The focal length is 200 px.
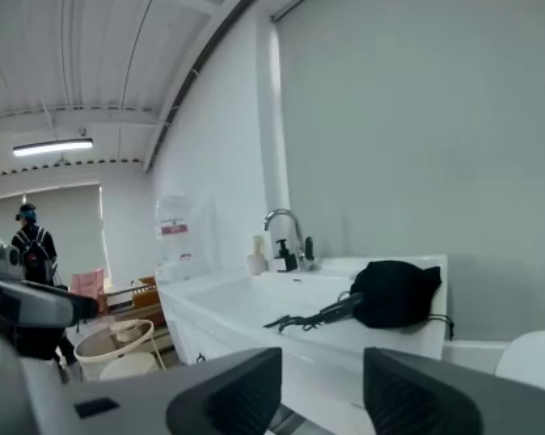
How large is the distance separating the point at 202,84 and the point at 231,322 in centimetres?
222.0

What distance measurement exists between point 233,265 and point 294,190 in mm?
655

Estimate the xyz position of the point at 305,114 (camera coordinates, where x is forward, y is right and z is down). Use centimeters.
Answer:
(101.0, 15.8, -55.2)

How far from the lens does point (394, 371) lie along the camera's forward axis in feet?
0.178

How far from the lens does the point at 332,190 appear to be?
2.913ft

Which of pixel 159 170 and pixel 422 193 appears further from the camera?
pixel 159 170

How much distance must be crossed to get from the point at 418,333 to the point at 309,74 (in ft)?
4.106

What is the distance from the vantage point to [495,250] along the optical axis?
383 mm

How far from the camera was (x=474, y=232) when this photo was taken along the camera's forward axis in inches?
17.44

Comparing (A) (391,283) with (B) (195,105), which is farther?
(B) (195,105)

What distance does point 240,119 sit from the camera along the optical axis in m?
1.234

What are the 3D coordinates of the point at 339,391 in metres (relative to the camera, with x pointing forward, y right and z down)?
(0.166, 0.070, 0.201)

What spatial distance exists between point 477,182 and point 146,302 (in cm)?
246.8

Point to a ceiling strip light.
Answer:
(53, 147)

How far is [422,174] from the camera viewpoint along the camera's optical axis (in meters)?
0.588

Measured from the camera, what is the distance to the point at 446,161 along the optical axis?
1.717 feet

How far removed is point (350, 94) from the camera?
810 millimetres

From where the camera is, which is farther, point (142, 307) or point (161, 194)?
point (161, 194)
